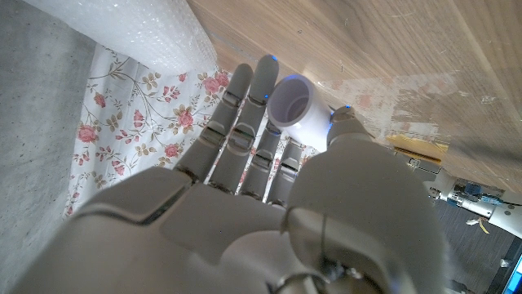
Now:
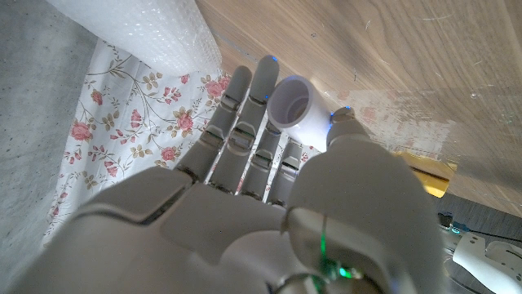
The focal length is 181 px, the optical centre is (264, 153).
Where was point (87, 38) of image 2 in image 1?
[85, 43]
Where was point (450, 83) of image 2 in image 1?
[424, 70]
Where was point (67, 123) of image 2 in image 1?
[72, 127]
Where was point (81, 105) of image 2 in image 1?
[86, 109]
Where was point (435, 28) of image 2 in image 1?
[402, 23]
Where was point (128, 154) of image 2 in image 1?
[133, 153]
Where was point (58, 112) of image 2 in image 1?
[63, 116]
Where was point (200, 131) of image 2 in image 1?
[200, 127]
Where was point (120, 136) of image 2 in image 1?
[124, 136]
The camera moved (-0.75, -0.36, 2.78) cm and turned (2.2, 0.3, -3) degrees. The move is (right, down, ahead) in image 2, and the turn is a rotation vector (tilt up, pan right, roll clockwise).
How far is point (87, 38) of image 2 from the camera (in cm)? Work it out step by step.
In image 1: (85, 43)
Lens distortion: small, but non-square pixels can throw off triangulation
Depth by eye ~ 63.0 cm
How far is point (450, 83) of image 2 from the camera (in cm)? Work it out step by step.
In image 1: (424, 70)
Lens distortion: small, but non-square pixels can throw off triangulation
Depth by eye ~ 21.9 cm
